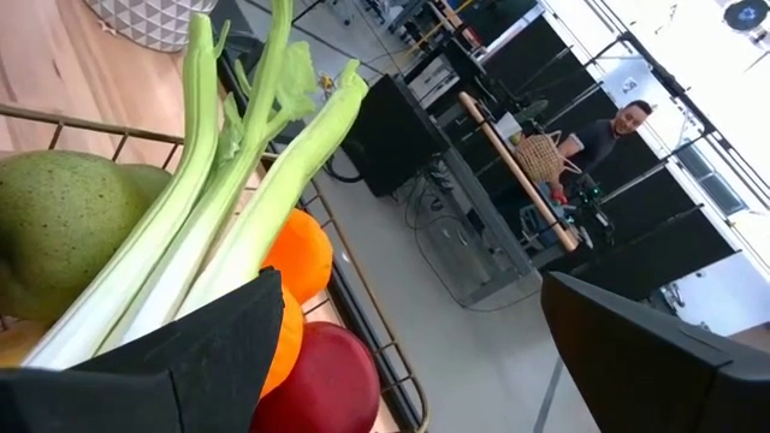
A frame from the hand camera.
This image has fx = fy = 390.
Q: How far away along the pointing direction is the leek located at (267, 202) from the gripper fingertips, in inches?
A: 3.6
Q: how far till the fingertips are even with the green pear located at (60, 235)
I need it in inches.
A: 1.6
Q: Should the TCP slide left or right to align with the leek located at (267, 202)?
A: left
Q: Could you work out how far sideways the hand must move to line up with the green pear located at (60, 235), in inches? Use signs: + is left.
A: 5.3
